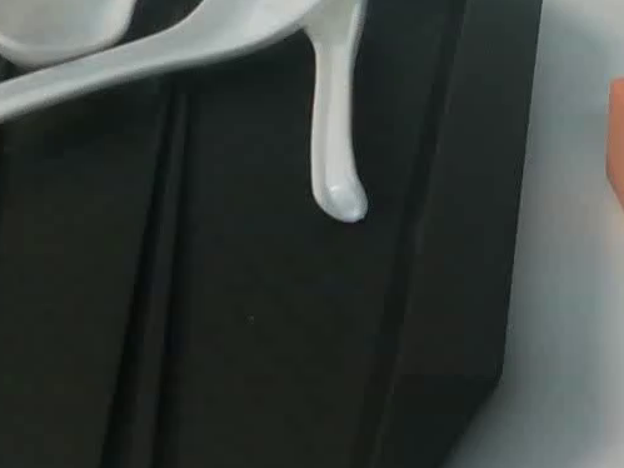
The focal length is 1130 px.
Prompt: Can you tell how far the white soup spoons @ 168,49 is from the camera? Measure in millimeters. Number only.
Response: 385

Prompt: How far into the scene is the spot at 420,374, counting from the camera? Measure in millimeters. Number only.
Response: 272

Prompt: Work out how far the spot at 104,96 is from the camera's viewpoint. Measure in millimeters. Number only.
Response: 392

